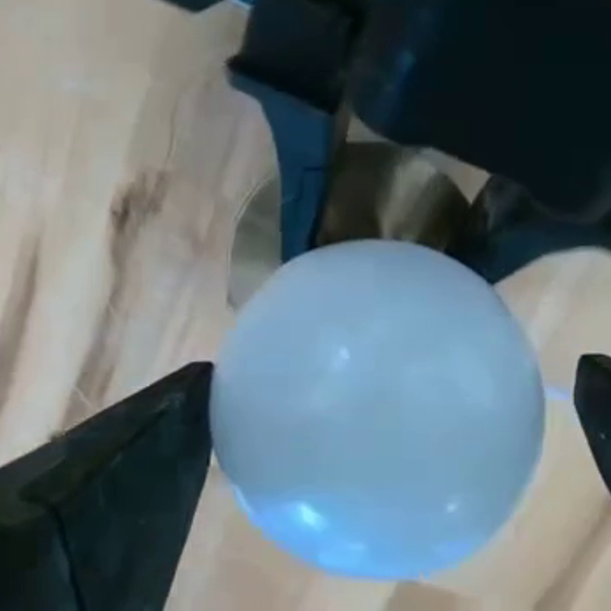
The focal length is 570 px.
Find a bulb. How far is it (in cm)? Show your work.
Position in the image: (380, 401)
Opposite edges: (302, 559), (452, 258)
Size in pixels = sqrt((452 - 302)**2 + (559 - 258)**2) = 336 px
Actual size ~ 6.2 cm
Distance from the camera = focal length * actual size / size in pixels = 570 * 6.2 / 336 = 10.5 cm
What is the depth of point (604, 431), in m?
0.096
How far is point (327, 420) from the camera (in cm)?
9.6
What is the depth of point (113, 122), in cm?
21.2
